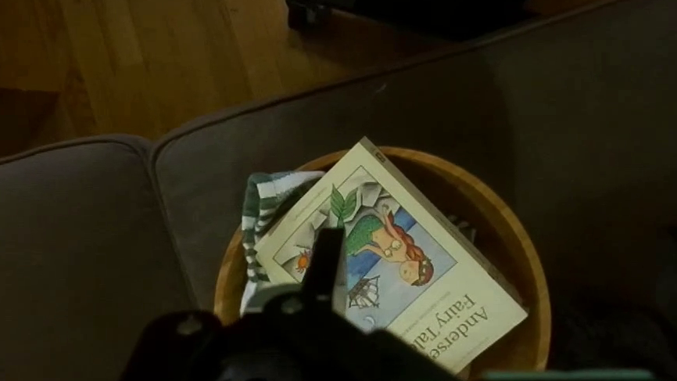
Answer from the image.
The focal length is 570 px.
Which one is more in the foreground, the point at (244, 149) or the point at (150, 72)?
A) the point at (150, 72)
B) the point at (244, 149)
B) the point at (244, 149)
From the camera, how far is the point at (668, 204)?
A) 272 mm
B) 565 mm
B) 565 mm
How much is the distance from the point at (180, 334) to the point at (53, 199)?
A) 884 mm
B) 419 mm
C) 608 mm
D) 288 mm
C) 608 mm
